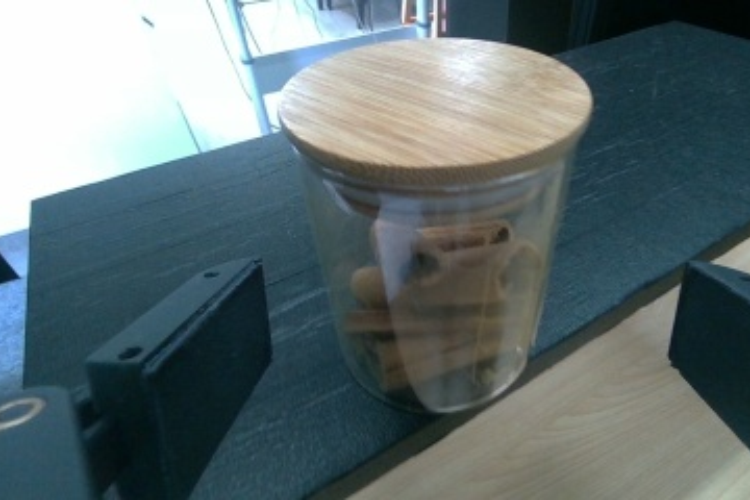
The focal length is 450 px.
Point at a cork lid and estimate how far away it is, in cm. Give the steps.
Position in the image: (426, 111)
Edge pixels: (280, 111), (590, 111)
Size in the image = 590 - 280 = 310 px
True size ≈ 6.2 cm
Distance = focal length · true size / size in the image = 450 · 6.2 / 310 = 9.0 cm
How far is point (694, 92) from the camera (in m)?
0.30
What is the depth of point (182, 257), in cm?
18.6
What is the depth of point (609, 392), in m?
0.37
